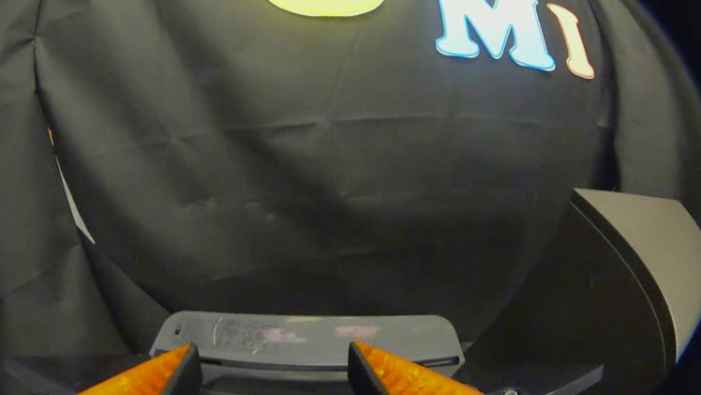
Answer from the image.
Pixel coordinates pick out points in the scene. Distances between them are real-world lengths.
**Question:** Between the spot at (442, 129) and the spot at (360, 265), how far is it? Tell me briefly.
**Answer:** It comes to 449 millimeters.

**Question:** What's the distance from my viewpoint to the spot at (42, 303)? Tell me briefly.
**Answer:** Maybe 335 millimeters.

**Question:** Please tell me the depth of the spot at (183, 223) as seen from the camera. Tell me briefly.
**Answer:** 592 millimeters, roughly.

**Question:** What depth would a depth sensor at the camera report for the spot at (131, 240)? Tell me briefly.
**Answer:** 547 millimeters, roughly.

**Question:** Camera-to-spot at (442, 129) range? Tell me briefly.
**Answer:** It's about 718 millimeters away.

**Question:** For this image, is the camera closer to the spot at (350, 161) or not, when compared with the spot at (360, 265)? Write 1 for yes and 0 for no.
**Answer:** 1

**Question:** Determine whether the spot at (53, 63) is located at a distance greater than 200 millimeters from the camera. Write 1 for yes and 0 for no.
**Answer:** 1

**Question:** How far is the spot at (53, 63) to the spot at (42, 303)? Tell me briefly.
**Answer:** About 569 millimeters apart.

